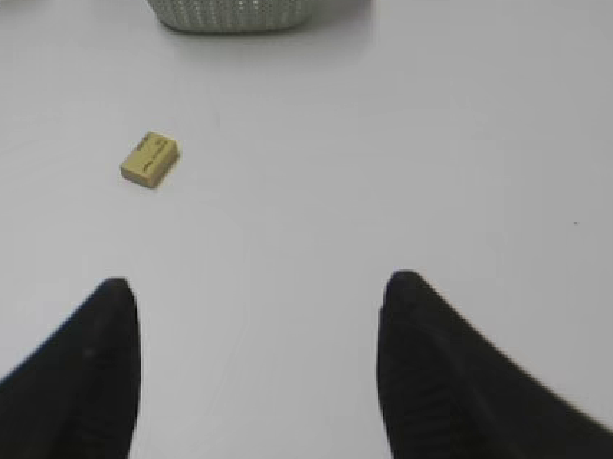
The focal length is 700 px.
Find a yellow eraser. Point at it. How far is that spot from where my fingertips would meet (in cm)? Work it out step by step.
Where the fingertips would meet: pixel (262, 330), depth ~ 12.1 cm
Yellow eraser: pixel (156, 154), depth ~ 41.8 cm
Forward = object depth - fingertip depth = 41.8 - 12.1 = 29.7 cm
Right of the fingertips ~ -6.6 cm
Down from the fingertips ~ -4.2 cm
Total distance = sqrt(forward**2 + right**2 + down**2) = sqrt(29.7**2 + (-6.6)**2 + (-4.2)**2) = 30.7 cm
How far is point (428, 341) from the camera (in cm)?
9.4
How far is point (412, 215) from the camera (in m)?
0.401
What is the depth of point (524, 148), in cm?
42.8
